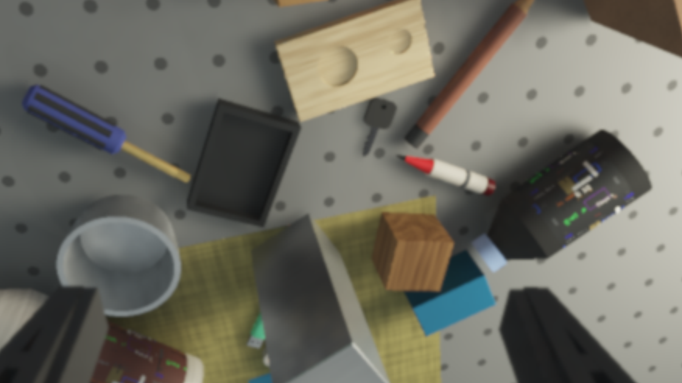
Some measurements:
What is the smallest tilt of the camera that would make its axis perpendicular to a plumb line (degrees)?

60°.

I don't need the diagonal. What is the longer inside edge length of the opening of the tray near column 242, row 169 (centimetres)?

7.6 centimetres.

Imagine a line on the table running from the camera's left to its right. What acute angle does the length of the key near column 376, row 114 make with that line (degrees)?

70°.

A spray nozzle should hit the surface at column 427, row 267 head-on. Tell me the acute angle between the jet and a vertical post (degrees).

0°.

